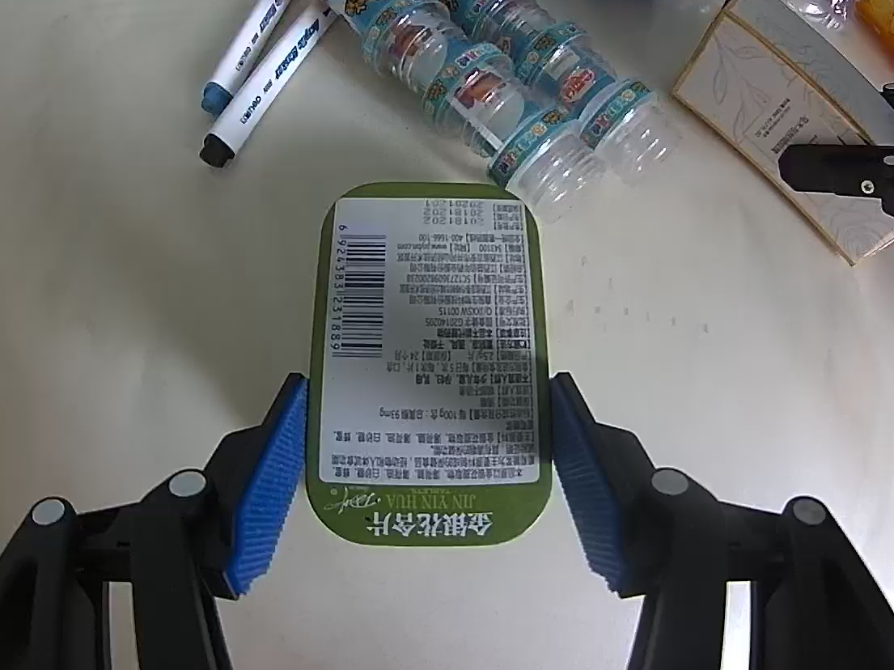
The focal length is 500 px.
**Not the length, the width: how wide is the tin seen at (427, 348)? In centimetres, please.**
About 5.4cm.

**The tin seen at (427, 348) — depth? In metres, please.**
About 0.111m.

